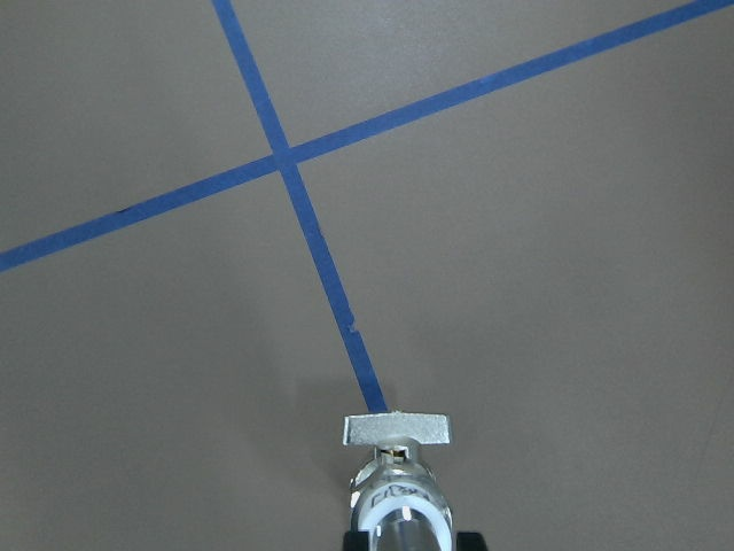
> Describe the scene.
The camera looks at a grey surface where two straight blue lines cross in the upper left. At the bottom edge is a silvery metal part with a flat T-shaped top and a whitish ring, with its top overlapping one of the lines. The rest of the surface is mostly bare.
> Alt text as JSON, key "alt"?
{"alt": "A grey surface crossed by two blue lines, with a shiny metal fitting with a T-shaped top at the bottom edge"}
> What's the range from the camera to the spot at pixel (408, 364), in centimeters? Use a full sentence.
In this image, the depth of the spot at pixel (408, 364) is roughly 28.7 cm.
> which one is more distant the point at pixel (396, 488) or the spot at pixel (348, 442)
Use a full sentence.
Of the pair the point at pixel (396, 488) and the spot at pixel (348, 442), the one farther out is the spot at pixel (348, 442).
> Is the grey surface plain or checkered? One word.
Plain
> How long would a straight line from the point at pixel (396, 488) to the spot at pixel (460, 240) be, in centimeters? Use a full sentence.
A straight line from the point at pixel (396, 488) to the spot at pixel (460, 240) would be 14.2 cm long.
